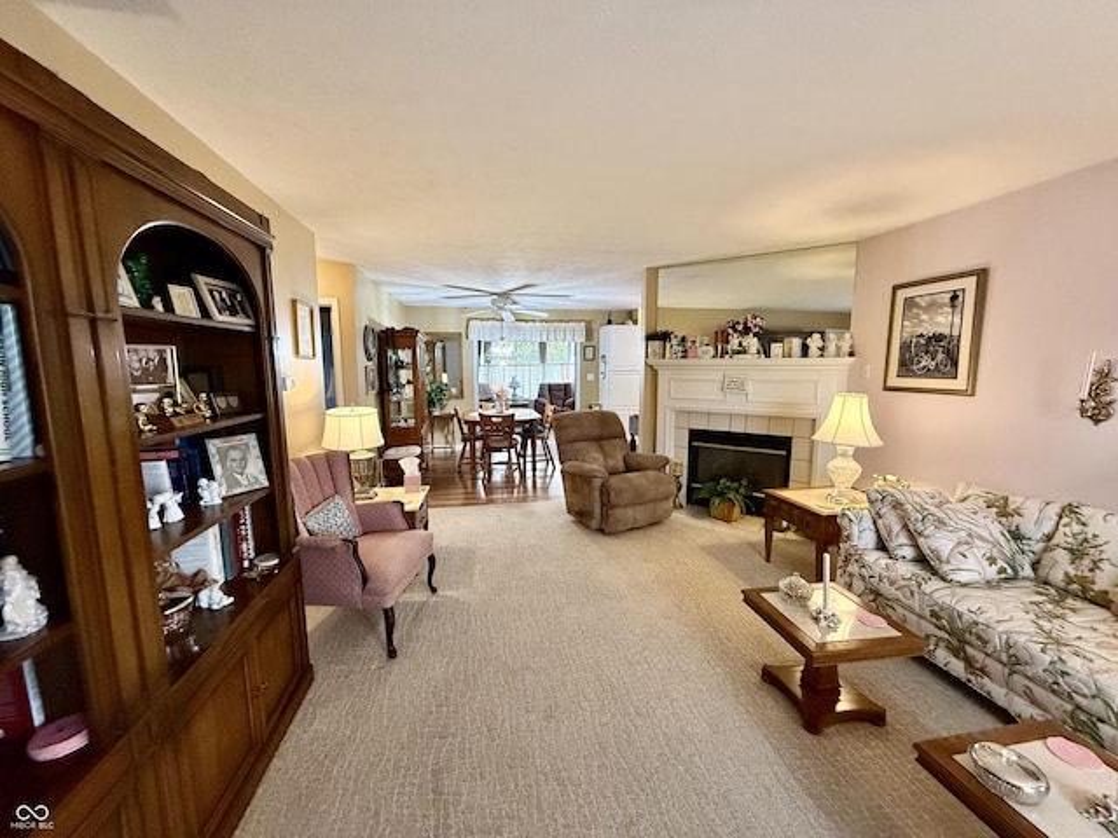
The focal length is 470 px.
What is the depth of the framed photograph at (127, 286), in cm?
124.6
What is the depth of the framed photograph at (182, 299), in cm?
150.3
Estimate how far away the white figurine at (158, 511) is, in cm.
137.1
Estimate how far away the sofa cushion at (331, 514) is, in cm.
249.4
